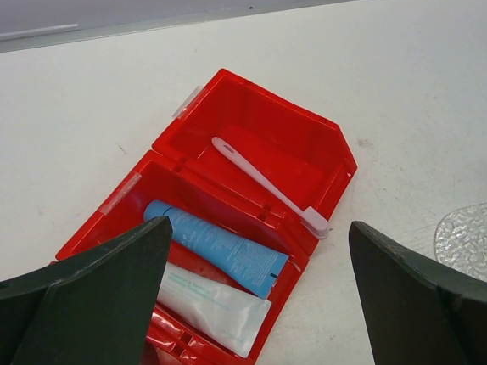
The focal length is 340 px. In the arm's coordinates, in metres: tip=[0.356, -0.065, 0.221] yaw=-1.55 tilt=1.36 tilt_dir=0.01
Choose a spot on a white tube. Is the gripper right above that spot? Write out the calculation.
White tube: at (223, 311)
Where the gripper would land: (249, 291)
Error right in the picture ≈ -0.021 m
Error up in the picture ≈ -0.018 m
Picture right, in the arm's axes = (cos(yaw), sin(yaw)) = (cos(-1.55), sin(-1.55)) = (0.021, -1.000)
Picture up, in the arm's axes = (-sin(yaw), cos(yaw)) = (1.000, 0.021)
Move = error right × picture right + error up × picture up = -0.021 × (0.021, -1.000) + (-0.018) × (1.000, 0.021) = (-0.018, 0.021) m
Goal = tip + move = (0.356, -0.065) + (-0.018, 0.021) = (0.338, -0.044) m
Distance to move = √((-0.018)² + 0.021²) = 0.028 m
Lined up (within 0.02 m)? 0.028 ≥ 0.02, so no
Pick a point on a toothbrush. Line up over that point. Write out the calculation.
Toothbrush: at (314, 221)
Where the gripper would land: (249, 291)
Error right in the picture ≈ 0.053 m
Error up in the picture ≈ 0.058 m
Picture right, in the arm's axes = (cos(yaw), sin(yaw)) = (cos(-1.55), sin(-1.55)) = (0.021, -1.000)
Picture up, in the arm's axes = (-sin(yaw), cos(yaw)) = (1.000, 0.021)
Move = error right × picture right + error up × picture up = 0.053 × (0.021, -1.000) + 0.058 × (1.000, 0.021) = (0.059, -0.052) m
Goal = tip + move = (0.356, -0.065) + (0.059, -0.052) = (0.415, -0.117) m
Distance to move = √(0.059² + (-0.052)²) = 0.079 m
Lined up already (within 0.02 m)? 0.079 ≥ 0.02, so no
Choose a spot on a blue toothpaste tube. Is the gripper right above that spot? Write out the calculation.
Blue toothpaste tube: at (251, 263)
Where the gripper would land: (249, 291)
Error right in the picture ≈ 0.001 m
Error up in the picture ≈ 0.025 m
Picture right, in the arm's axes = (cos(yaw), sin(yaw)) = (cos(-1.55), sin(-1.55)) = (0.021, -1.000)
Picture up, in the arm's axes = (-sin(yaw), cos(yaw)) = (1.000, 0.021)
Move = error right × picture right + error up × picture up = 0.001 × (0.021, -1.000) + 0.025 × (1.000, 0.021) = (0.025, 0.000) m
Goal = tip + move = (0.356, -0.065) + (0.025, 0.000) = (0.381, -0.065) m
Distance to move = √(0.025² + 0.000²) = 0.025 m
Lined up (within 0.02 m)? 0.025 ≥ 0.02, so no
